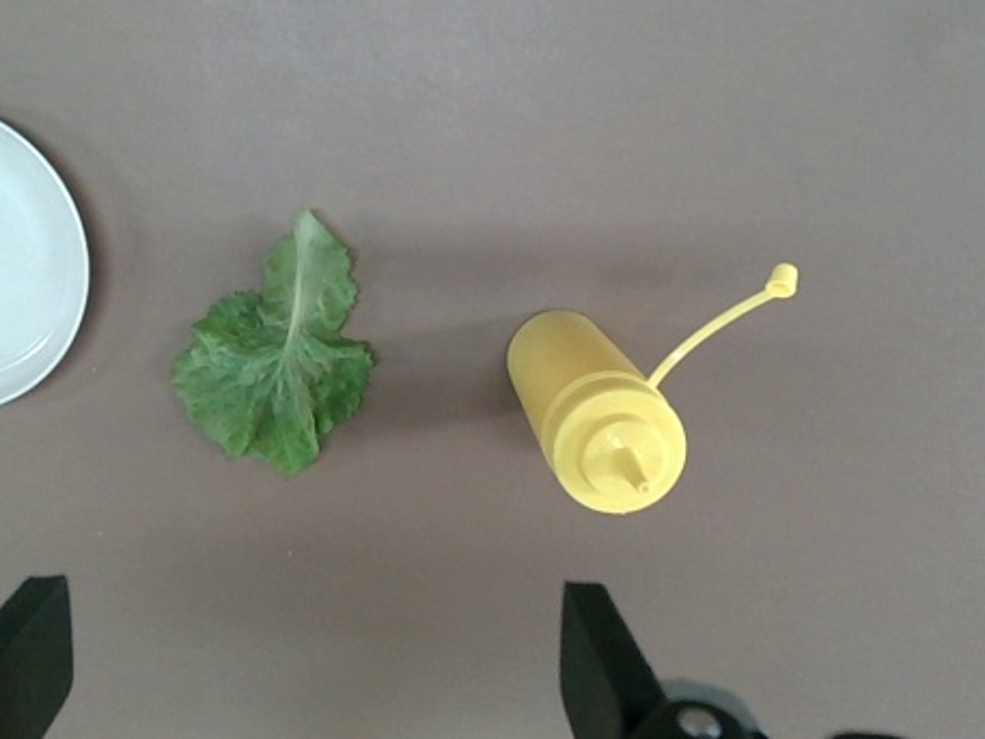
> If the image centre were the origin and the x-axis pointed left, would the leaf's x value be negative or positive?
Positive
> Would pushing the leaf to the right, as seen from the camera, move it toward the yellow squeeze bottle near (613, 436)?
Yes
